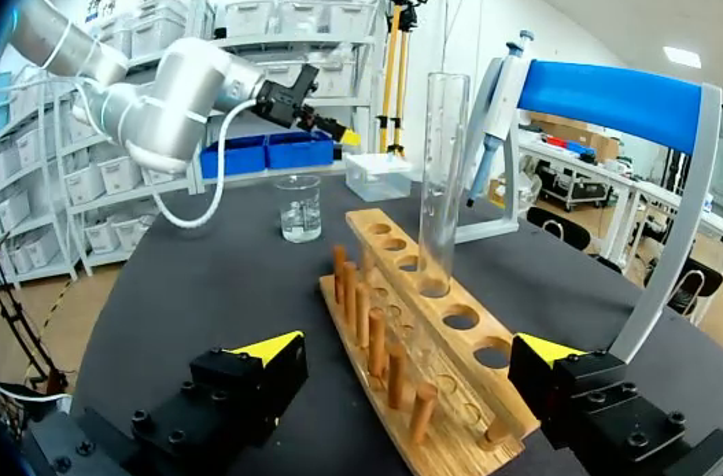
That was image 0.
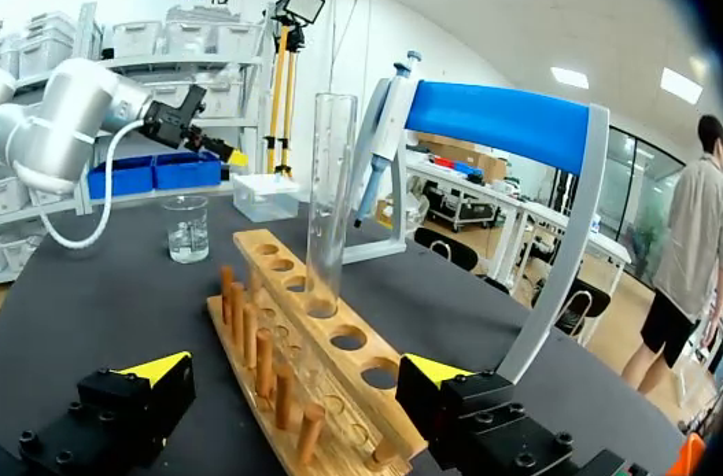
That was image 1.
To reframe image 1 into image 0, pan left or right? Left
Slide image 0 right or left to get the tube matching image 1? Left
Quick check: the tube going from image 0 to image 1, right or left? Left
